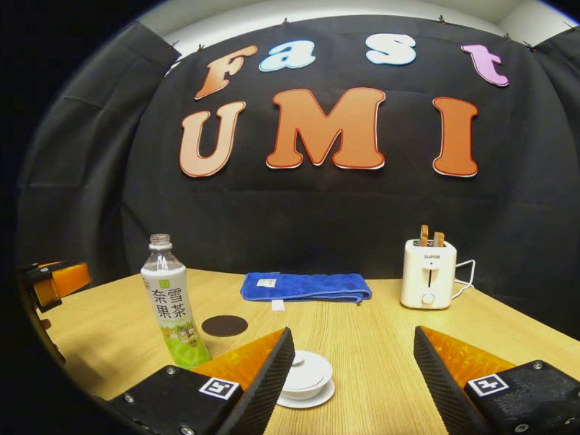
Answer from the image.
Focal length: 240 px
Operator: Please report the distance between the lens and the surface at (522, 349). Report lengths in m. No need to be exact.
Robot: Approximately 0.15 meters.
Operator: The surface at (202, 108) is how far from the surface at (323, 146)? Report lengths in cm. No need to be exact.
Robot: Around 56 centimeters, point to point.
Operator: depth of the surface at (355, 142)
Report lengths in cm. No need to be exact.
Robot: The depth is 64 centimeters.
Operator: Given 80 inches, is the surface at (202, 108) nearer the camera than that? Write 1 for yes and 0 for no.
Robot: 1
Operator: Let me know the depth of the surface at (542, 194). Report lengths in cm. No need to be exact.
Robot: The surface at (542, 194) sits about 40 centimeters away.
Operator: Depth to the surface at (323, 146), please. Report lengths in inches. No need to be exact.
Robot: Close to 26 inches.
